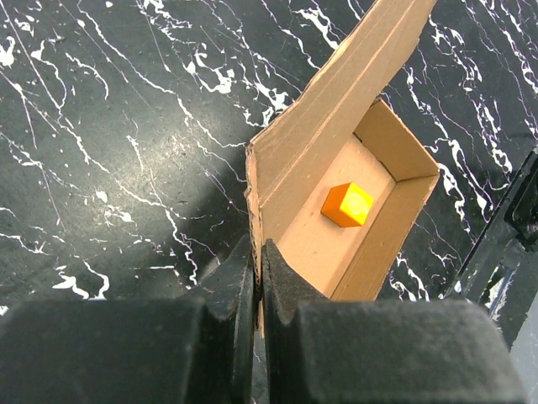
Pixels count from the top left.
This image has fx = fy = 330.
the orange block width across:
38 millimeters
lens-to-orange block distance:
278 millimeters
